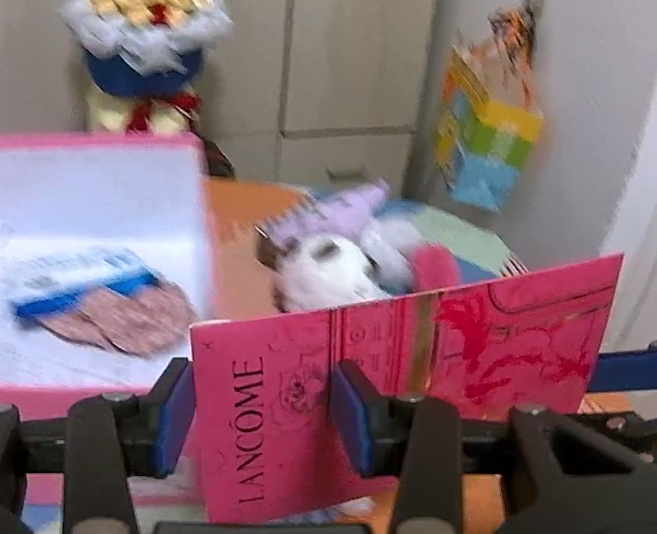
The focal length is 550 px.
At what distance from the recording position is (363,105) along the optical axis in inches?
49.77

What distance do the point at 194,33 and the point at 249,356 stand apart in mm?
749

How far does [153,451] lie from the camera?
9.7cm

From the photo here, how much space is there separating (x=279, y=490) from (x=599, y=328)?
15.1 cm

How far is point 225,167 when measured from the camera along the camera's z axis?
1.033 meters

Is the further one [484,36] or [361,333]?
[484,36]

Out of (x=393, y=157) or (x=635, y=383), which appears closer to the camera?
(x=635, y=383)

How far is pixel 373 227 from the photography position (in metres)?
0.513

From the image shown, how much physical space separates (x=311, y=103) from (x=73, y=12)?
0.612 metres

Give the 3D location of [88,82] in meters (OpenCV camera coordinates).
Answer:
(-0.470, -0.368, 0.987)

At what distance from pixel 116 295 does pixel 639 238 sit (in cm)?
78.9

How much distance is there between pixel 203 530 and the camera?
0.060 meters

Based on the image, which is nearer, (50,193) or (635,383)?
(635,383)

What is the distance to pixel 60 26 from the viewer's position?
0.902 m

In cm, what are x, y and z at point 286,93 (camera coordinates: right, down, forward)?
(-8.8, -37.8, 117.3)

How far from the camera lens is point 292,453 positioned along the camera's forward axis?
0.561 ft

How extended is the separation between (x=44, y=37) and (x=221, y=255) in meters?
0.718

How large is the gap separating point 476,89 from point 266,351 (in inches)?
34.21

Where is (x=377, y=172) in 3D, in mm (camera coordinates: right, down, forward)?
(126, -237, 1388)

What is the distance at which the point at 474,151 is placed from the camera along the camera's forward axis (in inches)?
35.81

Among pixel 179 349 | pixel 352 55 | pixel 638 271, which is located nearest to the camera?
pixel 179 349

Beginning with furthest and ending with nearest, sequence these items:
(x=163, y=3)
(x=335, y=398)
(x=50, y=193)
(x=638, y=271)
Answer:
(x=638, y=271), (x=163, y=3), (x=50, y=193), (x=335, y=398)

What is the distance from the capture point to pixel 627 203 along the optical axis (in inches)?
30.05
